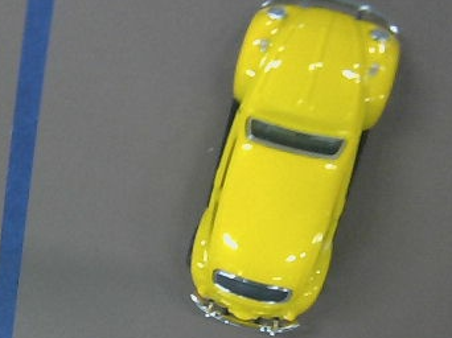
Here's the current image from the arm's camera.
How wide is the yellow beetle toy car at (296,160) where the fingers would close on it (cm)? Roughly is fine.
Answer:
4 cm
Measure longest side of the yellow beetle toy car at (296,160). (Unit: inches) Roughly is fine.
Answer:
4 in
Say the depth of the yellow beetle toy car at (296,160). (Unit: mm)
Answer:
192 mm
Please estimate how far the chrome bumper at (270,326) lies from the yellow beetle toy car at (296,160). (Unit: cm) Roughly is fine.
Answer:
6 cm
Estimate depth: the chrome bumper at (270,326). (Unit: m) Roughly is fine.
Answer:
0.22 m
